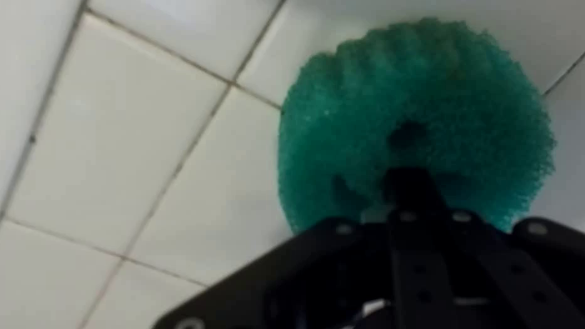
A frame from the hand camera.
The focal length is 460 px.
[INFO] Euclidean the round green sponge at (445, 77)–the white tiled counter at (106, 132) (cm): 13.3
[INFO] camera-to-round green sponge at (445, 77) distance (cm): 13.6
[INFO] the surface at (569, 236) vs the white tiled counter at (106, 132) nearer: surface at (569, 236)
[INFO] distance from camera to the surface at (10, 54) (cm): 17.1
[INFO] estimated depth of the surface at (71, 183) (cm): 20.5
